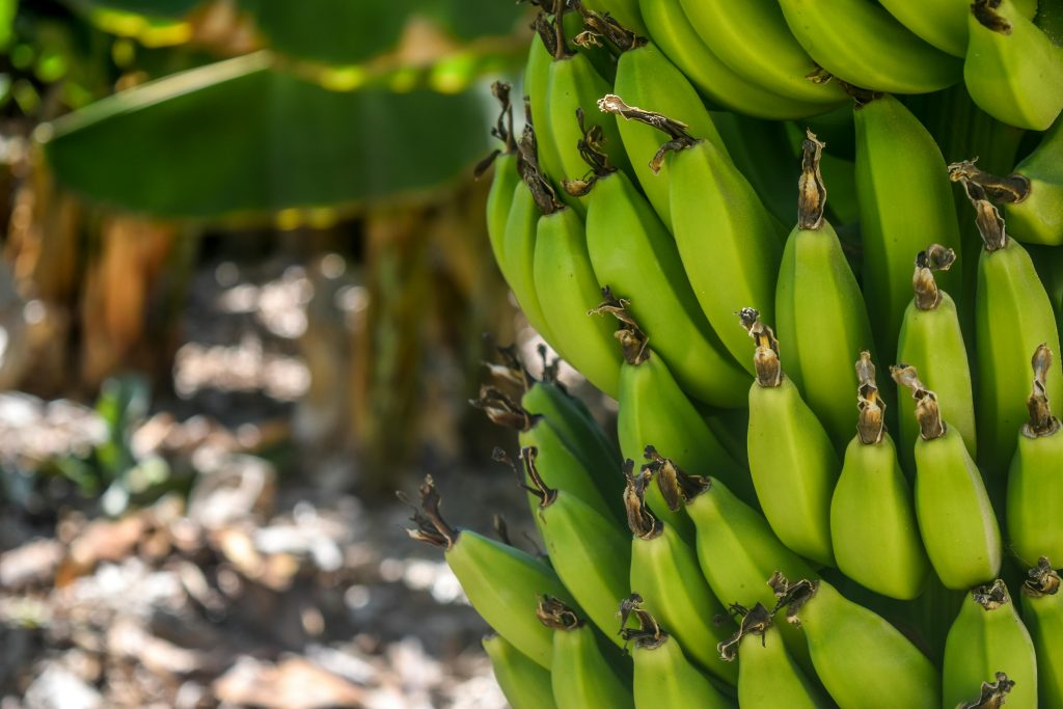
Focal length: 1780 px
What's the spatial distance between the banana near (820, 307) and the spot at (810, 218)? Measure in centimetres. 3.6cm.
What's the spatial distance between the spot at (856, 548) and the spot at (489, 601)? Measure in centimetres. 16.8cm.
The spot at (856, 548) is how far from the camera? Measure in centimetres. 70.2cm.
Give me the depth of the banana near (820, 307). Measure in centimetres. 70.6cm.
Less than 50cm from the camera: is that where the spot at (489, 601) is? No.
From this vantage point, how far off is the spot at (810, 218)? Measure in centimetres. 70.2cm.
